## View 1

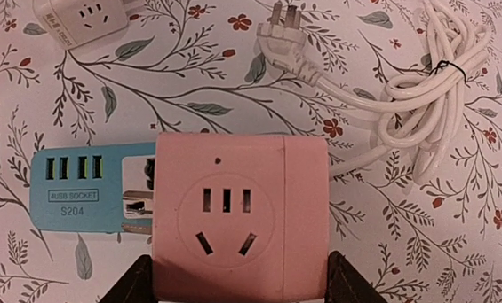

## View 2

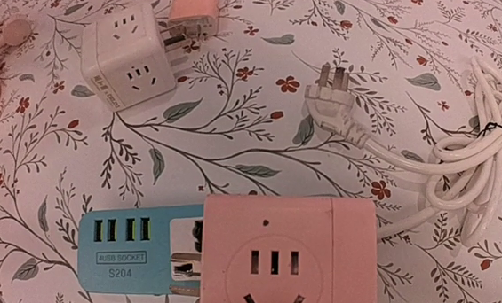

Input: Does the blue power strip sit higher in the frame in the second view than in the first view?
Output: No.
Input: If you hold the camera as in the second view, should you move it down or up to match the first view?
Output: Down.
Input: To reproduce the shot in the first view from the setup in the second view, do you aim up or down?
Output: Down.
